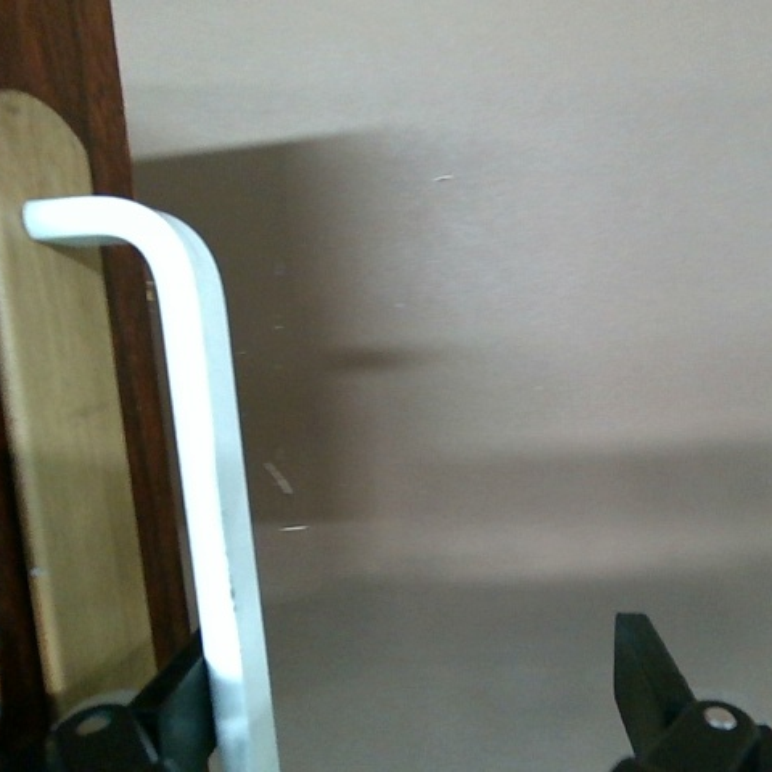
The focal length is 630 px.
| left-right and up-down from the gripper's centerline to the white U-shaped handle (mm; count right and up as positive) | -64, +99 |
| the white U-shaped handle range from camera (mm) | 120 |
